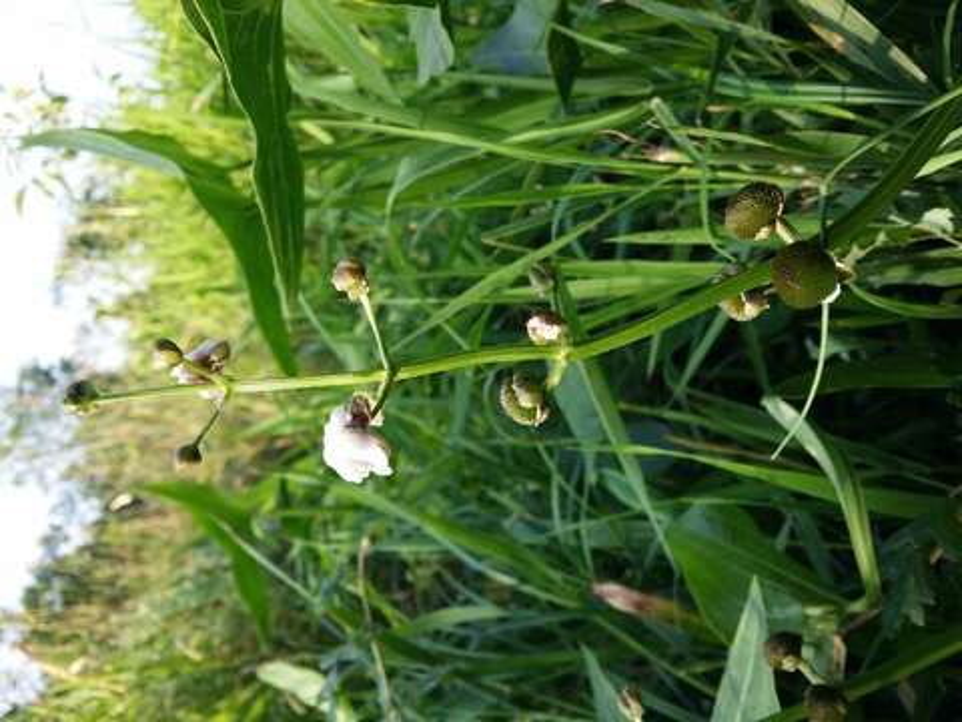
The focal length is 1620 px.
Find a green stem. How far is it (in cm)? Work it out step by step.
Pixel: (482, 353)
Opposite edges: (97, 402), (770, 275)
Size in the image = √((770 − 97)² + (402 − 275)²) = 685 px
Physical size ≈ 15.3 cm
Depth = focal length × physical size / size in the image = 1620 × 15.3 / 685 = 36.2 cm
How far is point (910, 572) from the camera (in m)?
0.45
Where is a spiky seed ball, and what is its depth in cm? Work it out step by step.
Pixel: (804, 275)
Opposite edges: (786, 247), (820, 301)
Size in the image = √((820 − 786)² + (301 − 247)²) = 64 px
Physical size ≈ 1.3 cm
Depth = focal length × physical size / size in the image = 1620 × 1.3 / 64 = 32.9 cm
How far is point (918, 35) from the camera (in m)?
0.49
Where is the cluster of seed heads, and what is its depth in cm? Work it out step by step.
Pixel: (788, 263)
Opposite edges: (744, 187), (806, 307)
Size in the image = √((806 − 744)² + (307 − 187)²) = 135 px
Physical size ≈ 2.7 cm
Depth = focal length × physical size / size in the image = 1620 × 2.7 / 135 = 32.4 cm
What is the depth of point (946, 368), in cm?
47.8
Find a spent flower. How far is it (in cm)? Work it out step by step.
Pixel: (355, 442)
Opposite edges: (345, 404), (363, 480)
Size in the image = √((363 − 345)² + (480 − 404)²) = 78 px
Physical size ≈ 1.8 cm
Depth = focal length × physical size / size in the image = 1620 × 1.8 / 78 = 37.4 cm
